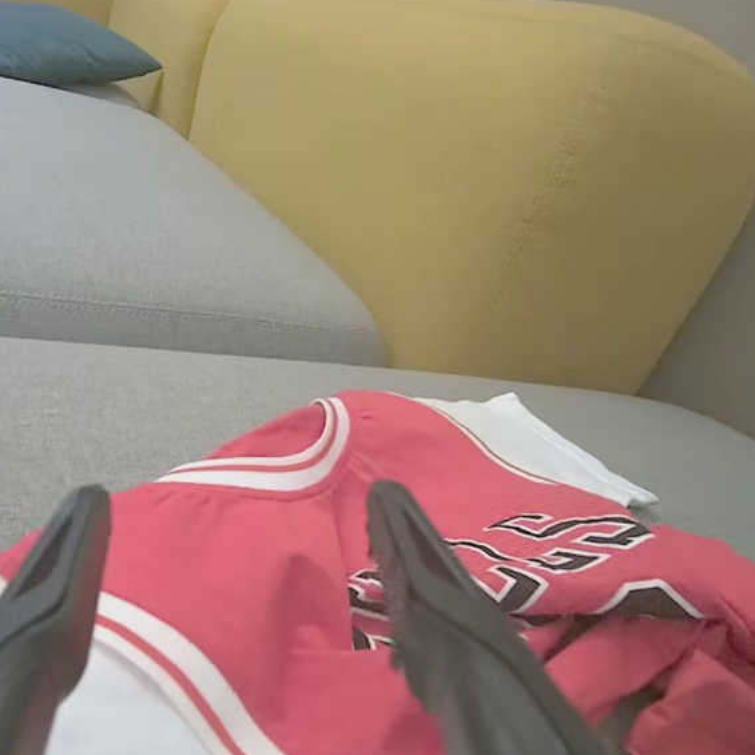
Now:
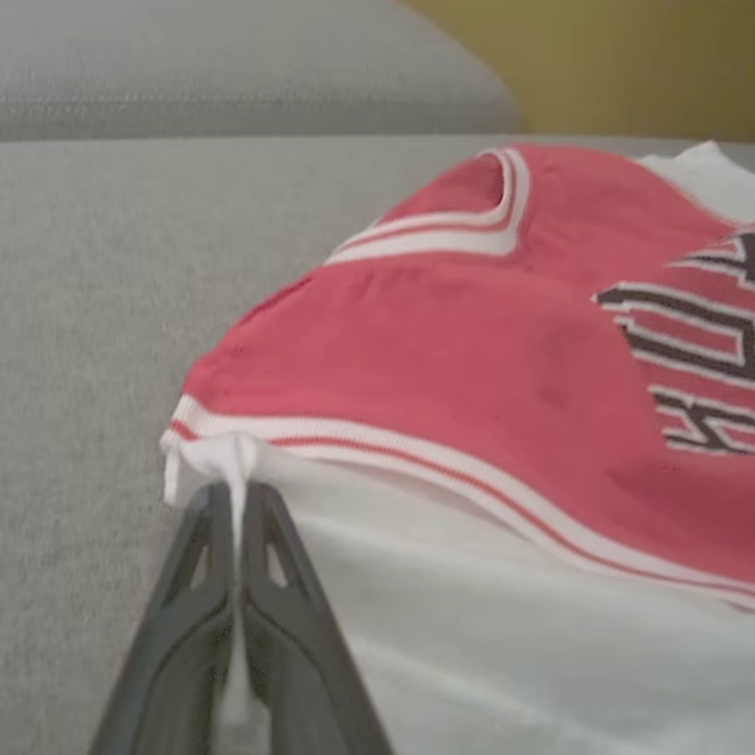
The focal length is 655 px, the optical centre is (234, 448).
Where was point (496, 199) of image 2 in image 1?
[312, 441]
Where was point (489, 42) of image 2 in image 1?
[363, 275]
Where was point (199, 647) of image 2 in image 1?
on the gripper
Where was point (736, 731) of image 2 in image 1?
out of view
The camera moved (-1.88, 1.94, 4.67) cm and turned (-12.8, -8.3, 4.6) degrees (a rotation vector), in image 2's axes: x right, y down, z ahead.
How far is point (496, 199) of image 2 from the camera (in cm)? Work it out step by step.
Same point in image 1: (312, 441)
Lens distortion: small
Without the rotation = (312, 441) rotated by (12.8, 8.3, -4.6) degrees = (408, 279)
Shift in x = 408 - 496 = -88 px
Pixels from centre = 408 - 234 = 174 px
Depth = (focal length * move right - pixels from centre * move ahead) / shift = (655 * (-1.88) - 174 * 4.67) / (-88) = (-1231.4 - 812.58) / (-88) = -2043.98 / (-88) = 23.2 cm
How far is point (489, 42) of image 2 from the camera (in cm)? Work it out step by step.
Same point in image 1: (363, 275)
Lens distortion: too large to triangulate
Estimated depth ~ 67.1 cm
